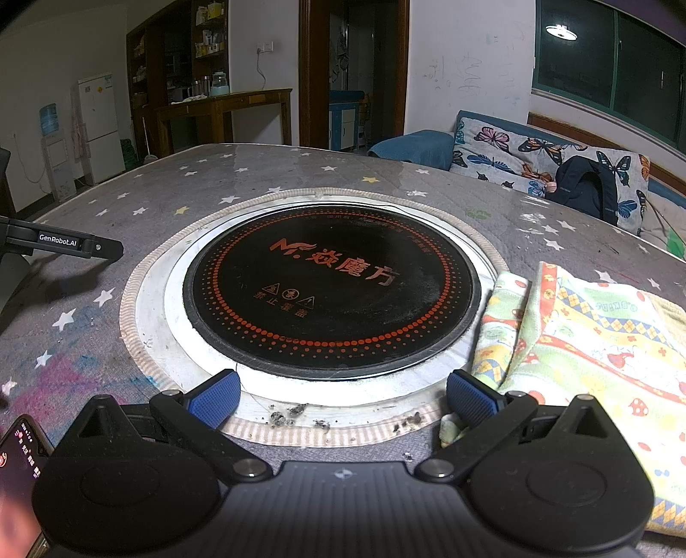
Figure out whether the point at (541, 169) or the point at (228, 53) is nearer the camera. the point at (541, 169)
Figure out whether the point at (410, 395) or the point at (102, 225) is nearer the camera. the point at (410, 395)
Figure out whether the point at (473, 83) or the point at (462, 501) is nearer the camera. the point at (462, 501)
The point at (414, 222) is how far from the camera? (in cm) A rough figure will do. about 31 centimeters
